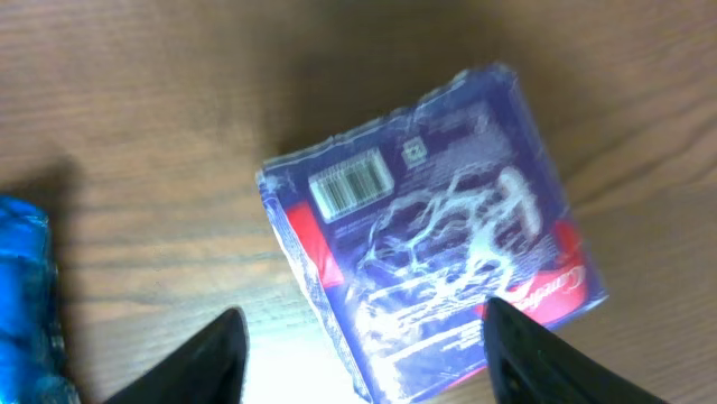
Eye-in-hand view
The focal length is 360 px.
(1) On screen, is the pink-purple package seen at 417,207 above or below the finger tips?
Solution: In the 2D image, the pink-purple package seen at 417,207 is above the finger tips.
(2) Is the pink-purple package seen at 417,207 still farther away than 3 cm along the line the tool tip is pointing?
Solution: Yep
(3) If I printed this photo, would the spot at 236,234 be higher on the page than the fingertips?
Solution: Yep.
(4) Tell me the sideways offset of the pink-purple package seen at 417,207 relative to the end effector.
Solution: From here, 2.6 cm to the right.
